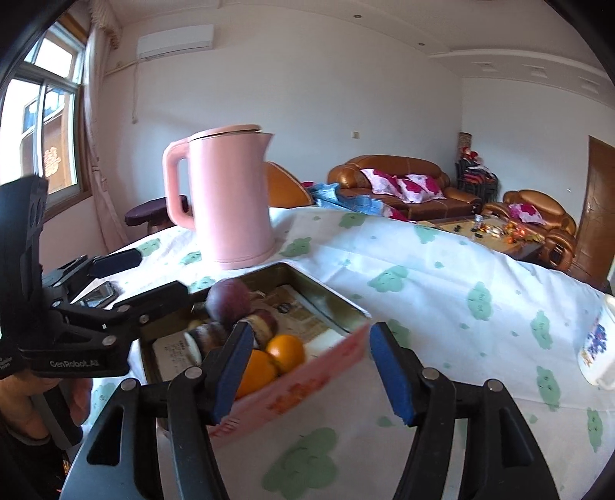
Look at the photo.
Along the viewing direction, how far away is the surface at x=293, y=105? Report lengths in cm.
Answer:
about 216.4 cm
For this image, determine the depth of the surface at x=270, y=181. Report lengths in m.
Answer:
about 1.321 m
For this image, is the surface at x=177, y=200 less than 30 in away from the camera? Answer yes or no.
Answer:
yes
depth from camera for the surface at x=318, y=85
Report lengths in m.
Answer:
about 2.146 m
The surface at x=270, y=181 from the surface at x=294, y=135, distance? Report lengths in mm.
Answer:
about 1376 mm
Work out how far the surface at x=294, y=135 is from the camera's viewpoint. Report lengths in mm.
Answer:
about 2324 mm
